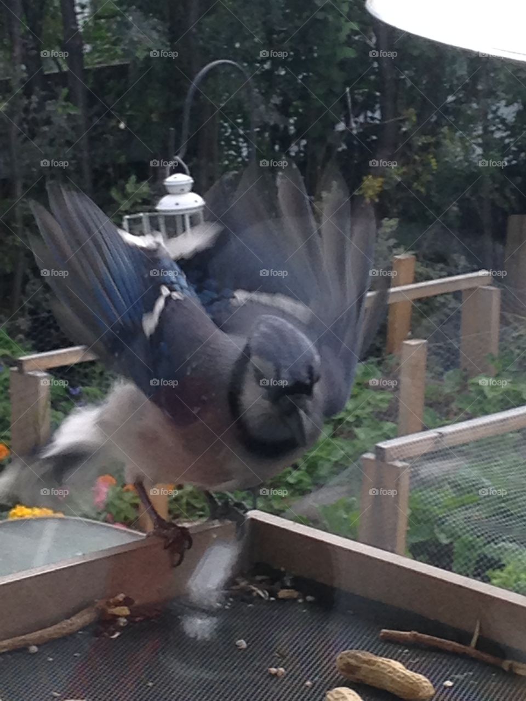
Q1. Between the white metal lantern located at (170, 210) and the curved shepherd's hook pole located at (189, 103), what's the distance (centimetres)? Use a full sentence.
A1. The white metal lantern located at (170, 210) and the curved shepherd's hook pole located at (189, 103) are 24 centimetres apart.

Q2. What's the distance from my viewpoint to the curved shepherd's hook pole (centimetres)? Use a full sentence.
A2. From the viewpoint of this photo, the curved shepherd's hook pole is 255 centimetres away.

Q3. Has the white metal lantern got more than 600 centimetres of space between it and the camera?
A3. no

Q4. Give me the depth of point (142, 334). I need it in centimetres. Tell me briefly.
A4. Looking through the camera, point (142, 334) is about 237 centimetres away.

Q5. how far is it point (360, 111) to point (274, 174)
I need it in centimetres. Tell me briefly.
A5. The distance of point (360, 111) from point (274, 174) is about 21 centimetres.

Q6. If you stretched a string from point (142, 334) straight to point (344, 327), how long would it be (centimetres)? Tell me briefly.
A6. The distance separating point (142, 334) and point (344, 327) is roughly 38 centimetres.

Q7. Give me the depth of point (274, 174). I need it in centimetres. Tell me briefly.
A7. Point (274, 174) has a depth from the camera of 255 centimetres.

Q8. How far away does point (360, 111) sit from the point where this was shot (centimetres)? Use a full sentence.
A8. By my estimate, point (360, 111) is 256 centimetres from the camera.

